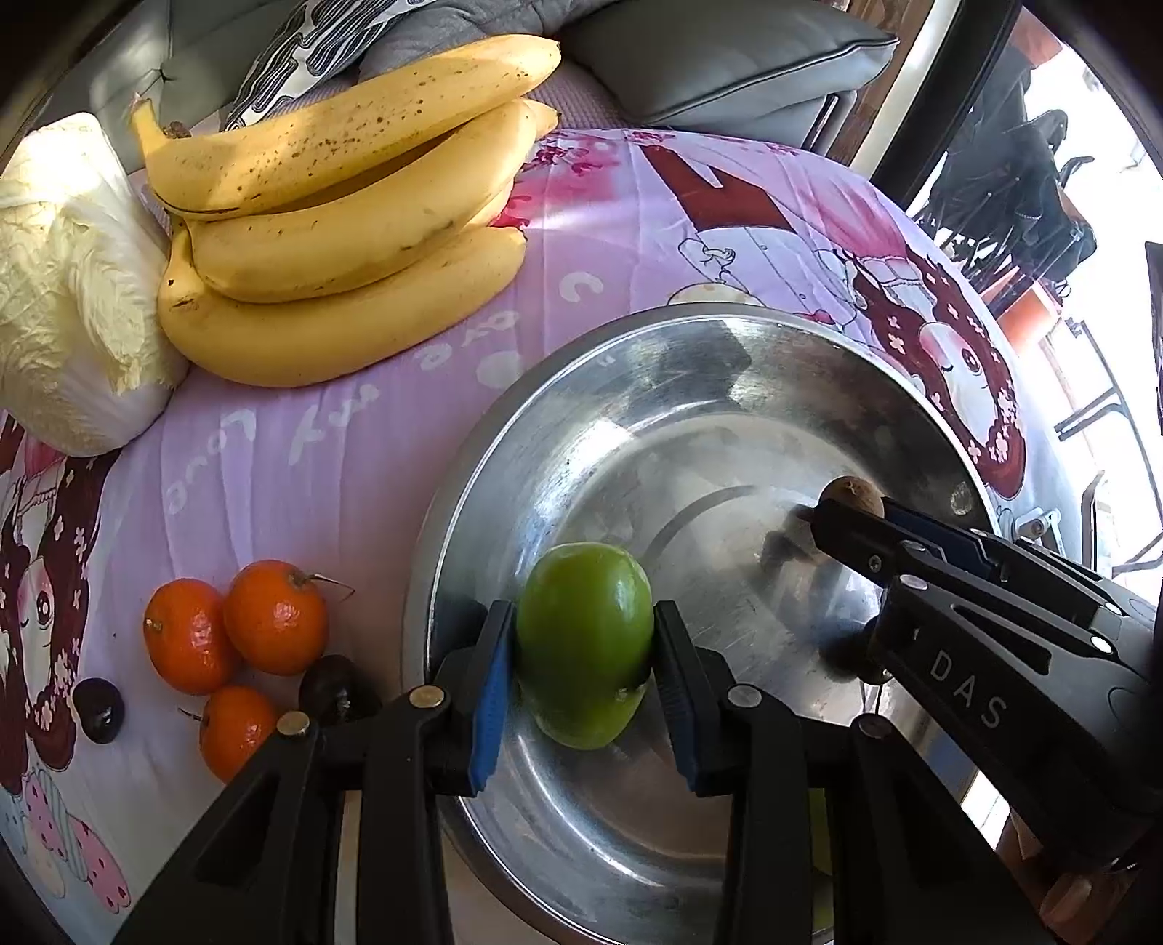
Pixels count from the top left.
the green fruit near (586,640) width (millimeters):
34
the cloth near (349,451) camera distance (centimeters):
15.0
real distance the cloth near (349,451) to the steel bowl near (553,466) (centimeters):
7.9
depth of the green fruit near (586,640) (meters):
0.098
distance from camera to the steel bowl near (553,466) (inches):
5.5
